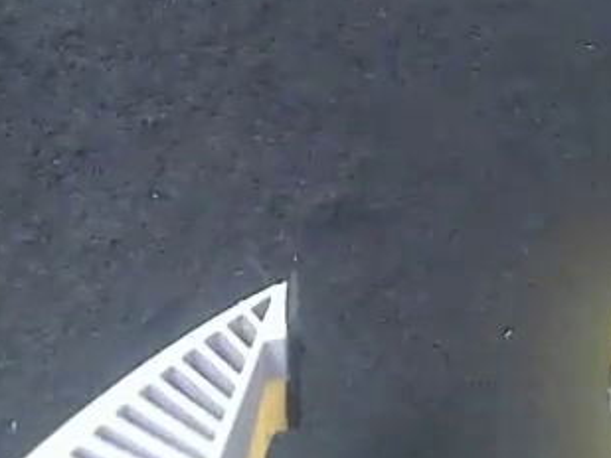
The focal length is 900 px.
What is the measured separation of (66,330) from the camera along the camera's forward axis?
0.618ft

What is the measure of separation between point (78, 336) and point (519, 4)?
5.80 inches

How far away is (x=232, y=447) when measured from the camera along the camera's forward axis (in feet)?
0.330

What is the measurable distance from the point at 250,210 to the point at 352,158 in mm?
29

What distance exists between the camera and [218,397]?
0.104 meters

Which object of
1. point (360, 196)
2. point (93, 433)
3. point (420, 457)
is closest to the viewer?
point (93, 433)

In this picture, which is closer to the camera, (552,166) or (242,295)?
(242,295)

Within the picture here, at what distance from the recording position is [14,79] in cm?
21.1

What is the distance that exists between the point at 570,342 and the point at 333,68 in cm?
8.8

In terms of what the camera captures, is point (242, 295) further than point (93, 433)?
Yes

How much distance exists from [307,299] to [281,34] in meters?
0.072

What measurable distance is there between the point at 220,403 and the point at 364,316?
0.320 feet

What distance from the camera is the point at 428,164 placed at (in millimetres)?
219

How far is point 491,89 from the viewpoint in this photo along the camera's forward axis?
0.232 m

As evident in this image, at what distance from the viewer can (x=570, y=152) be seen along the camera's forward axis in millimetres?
227

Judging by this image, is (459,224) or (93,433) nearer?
(93,433)

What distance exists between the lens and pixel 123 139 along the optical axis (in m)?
0.208

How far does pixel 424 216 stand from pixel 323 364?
0.144 feet

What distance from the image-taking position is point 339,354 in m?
0.195

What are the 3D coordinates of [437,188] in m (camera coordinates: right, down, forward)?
(0.032, -0.010, 0.216)

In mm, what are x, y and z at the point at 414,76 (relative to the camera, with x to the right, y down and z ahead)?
(28, -40, 229)

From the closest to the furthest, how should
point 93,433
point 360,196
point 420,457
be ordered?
point 93,433, point 420,457, point 360,196

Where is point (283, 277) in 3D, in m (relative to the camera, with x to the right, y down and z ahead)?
(-0.005, 0.011, 0.200)
